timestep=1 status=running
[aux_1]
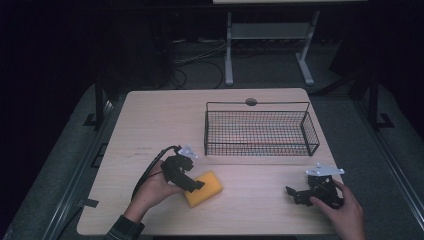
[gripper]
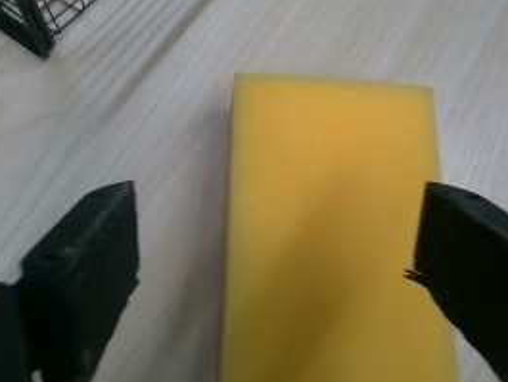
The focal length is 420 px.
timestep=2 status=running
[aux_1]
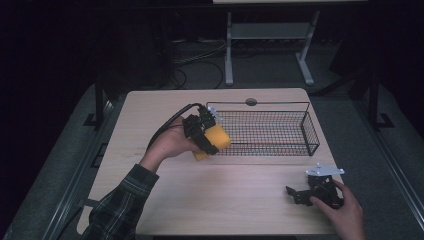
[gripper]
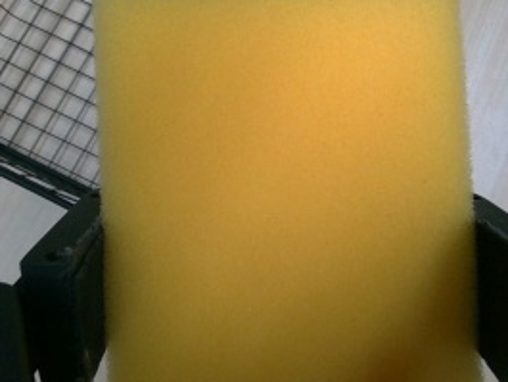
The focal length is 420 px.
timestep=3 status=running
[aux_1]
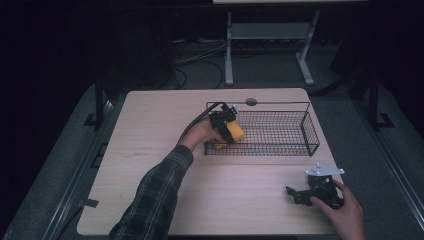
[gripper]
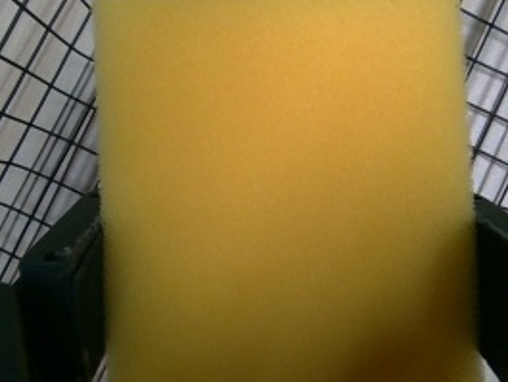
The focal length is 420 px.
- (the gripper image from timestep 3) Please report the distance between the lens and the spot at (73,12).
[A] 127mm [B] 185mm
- A
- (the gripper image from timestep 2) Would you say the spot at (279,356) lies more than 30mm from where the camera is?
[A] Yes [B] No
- A
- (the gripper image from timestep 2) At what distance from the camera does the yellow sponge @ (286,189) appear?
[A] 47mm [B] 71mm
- B
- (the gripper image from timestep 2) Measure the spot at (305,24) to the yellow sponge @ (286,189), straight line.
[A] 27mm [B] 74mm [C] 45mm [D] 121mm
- A
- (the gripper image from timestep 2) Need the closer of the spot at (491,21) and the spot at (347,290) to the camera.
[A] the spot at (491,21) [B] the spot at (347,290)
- B
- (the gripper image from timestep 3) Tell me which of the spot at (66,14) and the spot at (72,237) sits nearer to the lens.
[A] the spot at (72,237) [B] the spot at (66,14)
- A
